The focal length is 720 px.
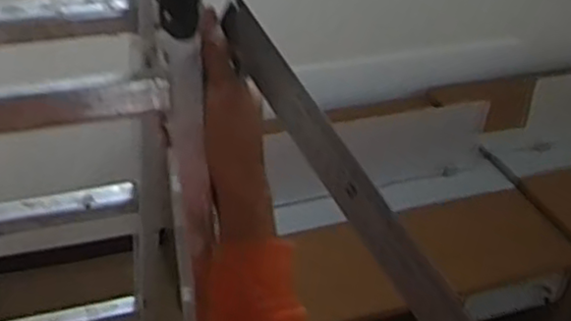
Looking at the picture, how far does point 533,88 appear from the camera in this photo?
2.640 meters

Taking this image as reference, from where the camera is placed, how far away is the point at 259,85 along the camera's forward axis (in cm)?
50.1

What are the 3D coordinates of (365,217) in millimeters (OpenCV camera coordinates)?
(49, 35, 443)

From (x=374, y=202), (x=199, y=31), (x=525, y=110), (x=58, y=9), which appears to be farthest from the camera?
(x=525, y=110)

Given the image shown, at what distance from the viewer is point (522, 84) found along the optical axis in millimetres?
2696

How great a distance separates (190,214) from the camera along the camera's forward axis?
53.5 cm

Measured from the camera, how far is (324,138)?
45.6 cm

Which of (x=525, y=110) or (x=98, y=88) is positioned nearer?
(x=98, y=88)

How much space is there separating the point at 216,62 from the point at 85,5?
6.78 inches

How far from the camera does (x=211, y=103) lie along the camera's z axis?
0.498 meters

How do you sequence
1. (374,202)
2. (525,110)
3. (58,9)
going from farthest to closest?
(525,110) → (58,9) → (374,202)

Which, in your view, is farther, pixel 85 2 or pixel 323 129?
pixel 85 2

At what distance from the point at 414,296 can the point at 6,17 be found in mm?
396

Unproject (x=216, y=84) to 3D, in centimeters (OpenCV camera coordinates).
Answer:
(-4.8, -5.2, 49.7)

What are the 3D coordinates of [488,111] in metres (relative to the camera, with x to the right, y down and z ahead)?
(0.778, -0.188, 2.792)

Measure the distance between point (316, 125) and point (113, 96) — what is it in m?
0.147

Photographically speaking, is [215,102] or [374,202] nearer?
[374,202]

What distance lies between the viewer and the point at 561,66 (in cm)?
252.8

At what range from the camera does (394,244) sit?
0.430 m

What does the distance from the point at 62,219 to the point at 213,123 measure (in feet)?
1.238

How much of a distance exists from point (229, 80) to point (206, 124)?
1.38 inches

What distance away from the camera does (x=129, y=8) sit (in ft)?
1.986
